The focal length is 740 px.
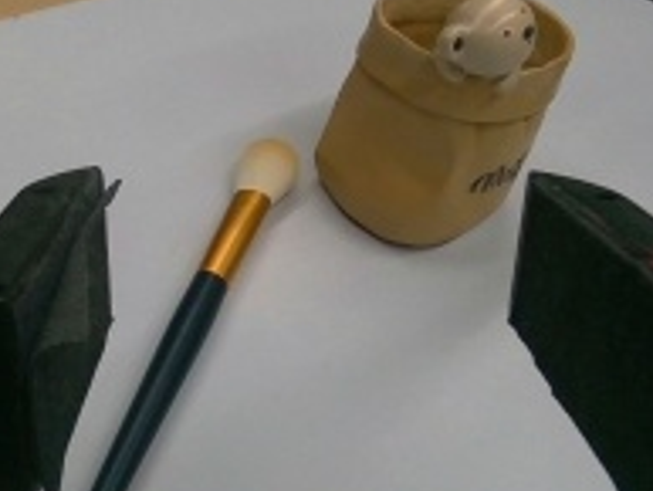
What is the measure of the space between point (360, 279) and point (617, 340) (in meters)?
0.191

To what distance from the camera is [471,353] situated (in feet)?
0.857

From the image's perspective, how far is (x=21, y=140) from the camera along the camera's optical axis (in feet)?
0.942

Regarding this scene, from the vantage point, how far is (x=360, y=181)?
0.277 metres

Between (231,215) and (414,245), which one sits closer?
(231,215)

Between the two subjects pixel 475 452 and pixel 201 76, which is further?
pixel 201 76

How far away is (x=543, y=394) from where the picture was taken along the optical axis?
25.6 cm

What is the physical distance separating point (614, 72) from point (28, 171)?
0.328 metres

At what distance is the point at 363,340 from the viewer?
0.834ft

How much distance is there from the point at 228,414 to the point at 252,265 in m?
0.062

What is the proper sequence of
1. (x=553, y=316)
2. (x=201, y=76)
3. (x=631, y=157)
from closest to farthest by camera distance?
(x=553, y=316) → (x=201, y=76) → (x=631, y=157)

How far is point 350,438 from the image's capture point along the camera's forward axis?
0.743ft

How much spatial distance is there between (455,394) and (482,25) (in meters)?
0.116

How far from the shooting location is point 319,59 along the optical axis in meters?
0.379

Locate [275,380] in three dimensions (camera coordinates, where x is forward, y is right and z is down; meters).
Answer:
(0.235, -0.017, 0.042)

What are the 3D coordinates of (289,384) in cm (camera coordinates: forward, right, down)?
(23.5, -1.2, 4.3)

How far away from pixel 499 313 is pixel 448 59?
0.099 m

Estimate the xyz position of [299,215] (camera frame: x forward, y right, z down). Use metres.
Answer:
(0.292, -0.011, -0.012)

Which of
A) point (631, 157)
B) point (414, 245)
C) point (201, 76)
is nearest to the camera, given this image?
point (414, 245)

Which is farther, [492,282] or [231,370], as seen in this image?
[492,282]

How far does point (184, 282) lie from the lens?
0.254 metres

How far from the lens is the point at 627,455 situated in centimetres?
8.3
